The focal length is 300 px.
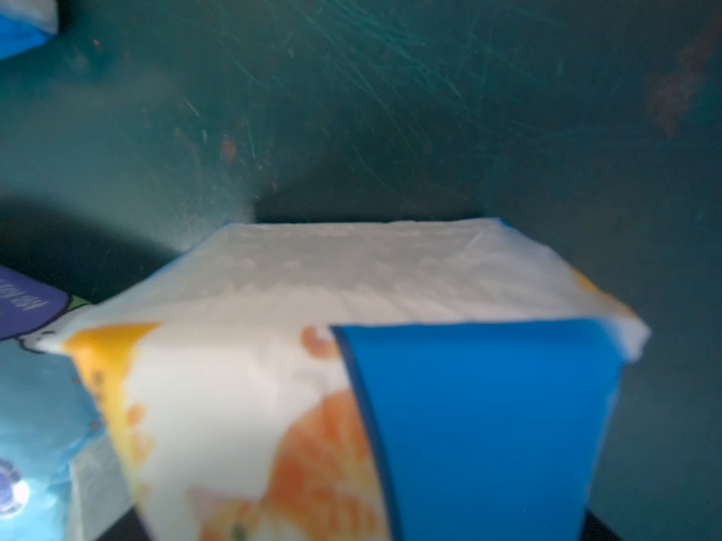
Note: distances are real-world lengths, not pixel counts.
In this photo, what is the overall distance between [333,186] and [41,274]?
0.130 metres

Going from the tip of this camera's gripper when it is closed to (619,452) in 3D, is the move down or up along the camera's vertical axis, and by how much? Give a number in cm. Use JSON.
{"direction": "down", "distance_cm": 2.1}

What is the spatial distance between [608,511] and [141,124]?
0.235 m

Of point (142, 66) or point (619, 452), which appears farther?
point (619, 452)

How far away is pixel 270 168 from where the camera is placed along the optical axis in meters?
0.104

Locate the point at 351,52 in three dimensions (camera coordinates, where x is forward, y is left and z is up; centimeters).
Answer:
(9.2, 0.3, 6.4)

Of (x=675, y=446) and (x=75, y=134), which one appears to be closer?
(x=75, y=134)

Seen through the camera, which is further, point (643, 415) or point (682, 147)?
point (643, 415)

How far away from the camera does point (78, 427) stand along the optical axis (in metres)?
0.080

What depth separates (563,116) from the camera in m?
0.094

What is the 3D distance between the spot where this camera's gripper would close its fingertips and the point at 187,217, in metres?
0.091

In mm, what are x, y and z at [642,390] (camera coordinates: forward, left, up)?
(119, -104, -42)

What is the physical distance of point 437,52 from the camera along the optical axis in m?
0.091

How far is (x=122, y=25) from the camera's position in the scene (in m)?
0.093

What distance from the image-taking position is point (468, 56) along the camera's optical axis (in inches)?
3.56

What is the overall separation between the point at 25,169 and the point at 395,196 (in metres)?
0.142

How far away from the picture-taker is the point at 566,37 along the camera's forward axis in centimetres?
8.8

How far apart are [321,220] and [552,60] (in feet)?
0.276

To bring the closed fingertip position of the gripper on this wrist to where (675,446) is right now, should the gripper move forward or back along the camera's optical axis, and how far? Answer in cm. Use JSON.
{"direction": "forward", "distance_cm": 2.8}

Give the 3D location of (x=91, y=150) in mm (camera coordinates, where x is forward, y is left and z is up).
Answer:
(106, 100, 41)

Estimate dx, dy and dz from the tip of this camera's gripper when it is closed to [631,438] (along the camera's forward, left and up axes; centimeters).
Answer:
(2.8, -10.9, -1.5)

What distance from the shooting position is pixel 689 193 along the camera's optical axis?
0.098 m

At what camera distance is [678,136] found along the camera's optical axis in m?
0.094

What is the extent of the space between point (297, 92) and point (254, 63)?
16mm

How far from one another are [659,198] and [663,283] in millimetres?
28

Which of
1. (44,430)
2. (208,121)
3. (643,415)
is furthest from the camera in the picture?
(643,415)

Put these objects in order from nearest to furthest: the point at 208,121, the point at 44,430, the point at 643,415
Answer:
the point at 44,430
the point at 208,121
the point at 643,415
